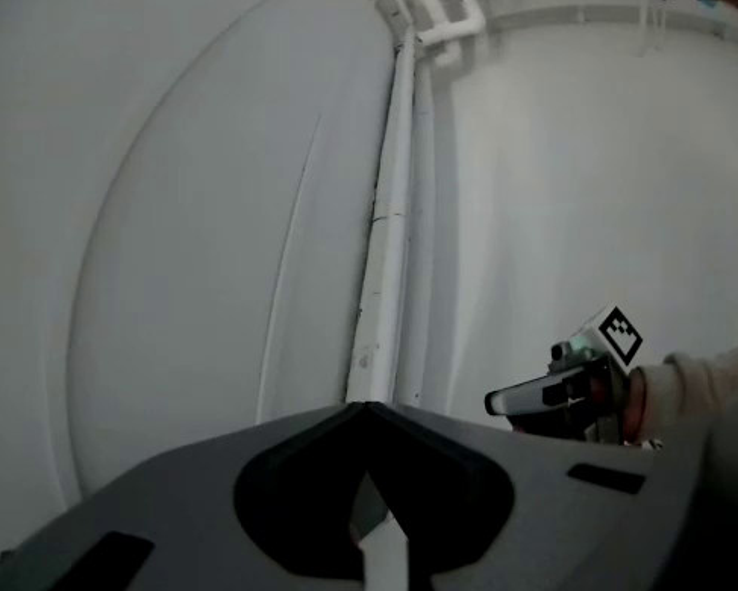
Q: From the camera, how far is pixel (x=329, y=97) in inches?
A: Seen from the camera, pixel (x=329, y=97) lies at a depth of 18.2 inches.
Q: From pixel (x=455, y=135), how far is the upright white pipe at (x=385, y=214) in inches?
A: Taking depth into account, pixel (x=455, y=135) and the upright white pipe at (x=385, y=214) are 36.4 inches apart.
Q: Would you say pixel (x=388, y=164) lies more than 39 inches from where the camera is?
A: No.
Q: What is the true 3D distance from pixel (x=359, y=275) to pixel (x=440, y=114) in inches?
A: The distance from pixel (x=359, y=275) to pixel (x=440, y=114) is 49.1 inches.
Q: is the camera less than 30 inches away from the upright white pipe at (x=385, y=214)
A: Yes.
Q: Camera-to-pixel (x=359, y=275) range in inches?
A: The scene depth at pixel (x=359, y=275) is 22.9 inches.
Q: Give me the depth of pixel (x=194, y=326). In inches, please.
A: From the viewpoint of this photo, pixel (x=194, y=326) is 10.5 inches away.
